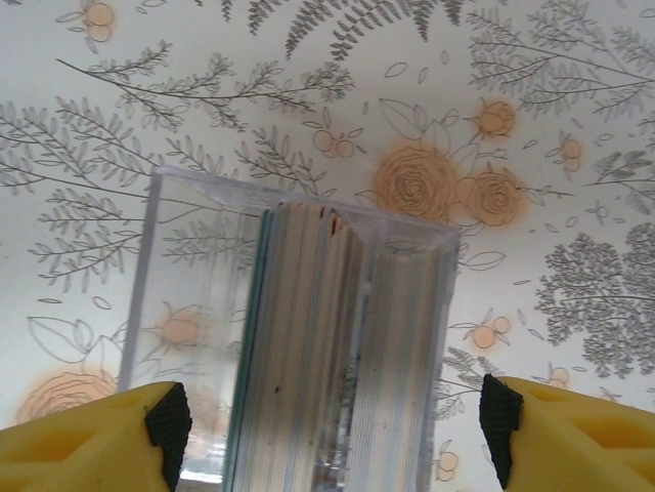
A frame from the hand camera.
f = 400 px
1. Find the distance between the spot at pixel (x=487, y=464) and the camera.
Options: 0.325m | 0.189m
0.189m
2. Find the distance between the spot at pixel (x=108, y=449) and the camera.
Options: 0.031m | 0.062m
0.062m
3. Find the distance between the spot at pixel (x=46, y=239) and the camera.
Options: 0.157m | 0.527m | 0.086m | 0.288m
0.157m
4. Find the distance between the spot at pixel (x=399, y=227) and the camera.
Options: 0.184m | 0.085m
0.184m
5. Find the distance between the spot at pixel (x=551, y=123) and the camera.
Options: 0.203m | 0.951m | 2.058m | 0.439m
0.203m
